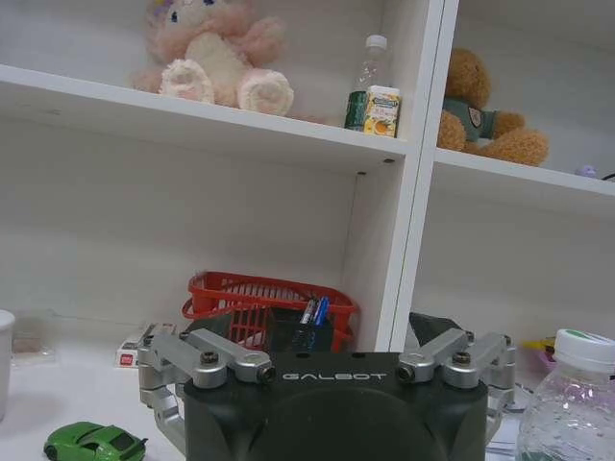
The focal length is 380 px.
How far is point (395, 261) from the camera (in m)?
0.476
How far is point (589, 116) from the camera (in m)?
0.764
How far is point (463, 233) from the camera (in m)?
0.741
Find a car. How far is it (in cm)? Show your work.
Pixel: (94, 442)
Edge pixels: (46, 441), (146, 441)
Size in pixels = 146 − 46 = 100 px
Physical size ≈ 7.8 cm
Distance = focal length × physical size ÷ size in pixels = 380 × 7.8 ÷ 100 = 29.6 cm
